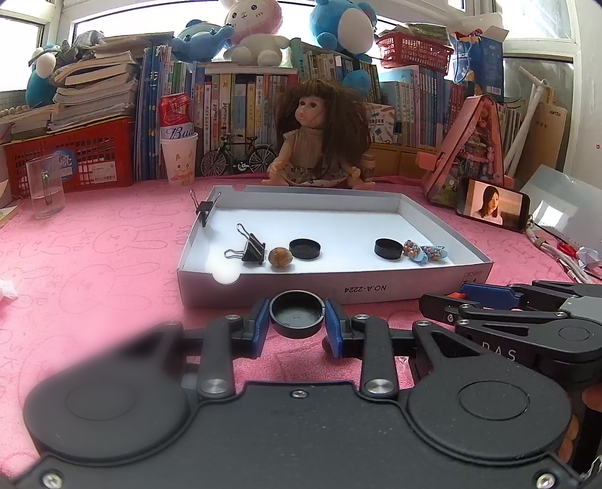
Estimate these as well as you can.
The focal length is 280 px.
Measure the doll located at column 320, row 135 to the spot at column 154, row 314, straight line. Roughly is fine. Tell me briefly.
Close to 45 cm.
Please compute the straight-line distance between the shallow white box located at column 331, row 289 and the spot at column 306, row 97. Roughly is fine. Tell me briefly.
That's roughly 42 cm.
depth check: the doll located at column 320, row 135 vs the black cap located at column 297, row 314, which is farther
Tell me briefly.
Looks like the doll.
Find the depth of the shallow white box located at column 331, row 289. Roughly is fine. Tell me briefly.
Somewhere near 22 cm.
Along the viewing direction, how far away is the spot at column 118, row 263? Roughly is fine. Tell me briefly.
25 cm from the camera.
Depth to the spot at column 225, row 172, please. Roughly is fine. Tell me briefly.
Depth: 58 cm.
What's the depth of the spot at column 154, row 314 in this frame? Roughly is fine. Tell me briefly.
20 cm or so.
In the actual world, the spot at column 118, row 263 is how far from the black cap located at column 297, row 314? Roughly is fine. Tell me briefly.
Around 21 cm, point to point.
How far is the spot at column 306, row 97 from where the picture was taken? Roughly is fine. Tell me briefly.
Depth: 50 cm.
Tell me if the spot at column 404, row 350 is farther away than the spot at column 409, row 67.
no
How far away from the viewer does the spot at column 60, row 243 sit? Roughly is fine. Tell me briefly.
I'd estimate 27 cm.
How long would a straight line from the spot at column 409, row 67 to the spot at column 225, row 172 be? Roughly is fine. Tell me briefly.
Around 56 cm.
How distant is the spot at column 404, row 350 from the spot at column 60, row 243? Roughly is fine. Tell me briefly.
The distance is about 40 cm.
